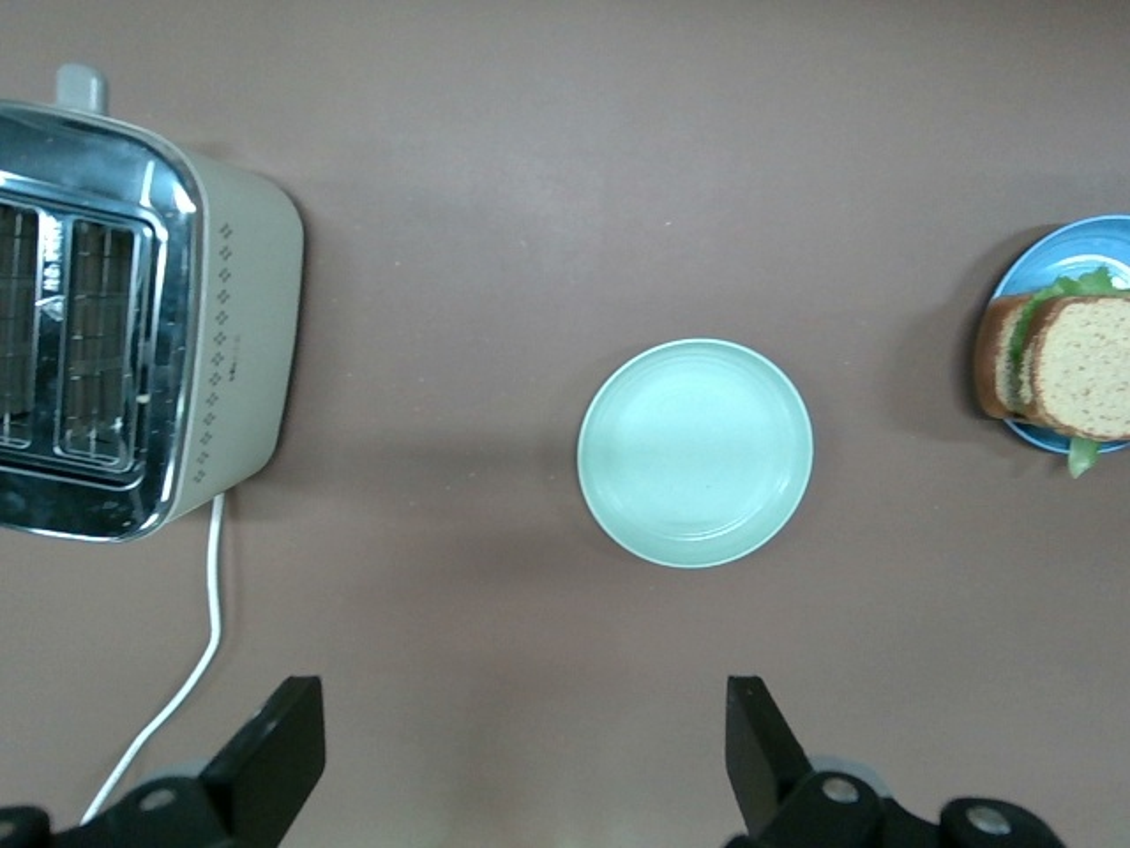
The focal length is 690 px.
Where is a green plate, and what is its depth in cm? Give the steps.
Position in the image: (696, 433)
Edge pixels: (612, 536), (778, 370)
Size in pixels = sqrt((778 - 612)**2 + (536 - 370)**2) = 235 px
Physical size ~ 19.9 cm
Depth = focal length * physical size / size in pixels = 690 * 19.9 / 235 = 58.4 cm
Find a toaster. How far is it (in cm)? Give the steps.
Position in the image: (150, 257)
Edge pixels: (151, 133), (151, 530)
Size in pixels = 530 - 133 = 397 px
Physical size ~ 23.1 cm
Depth = focal length * physical size / size in pixels = 690 * 23.1 / 397 = 40.1 cm
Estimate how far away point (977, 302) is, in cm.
58.2
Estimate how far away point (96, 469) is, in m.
0.402
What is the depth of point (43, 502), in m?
0.410
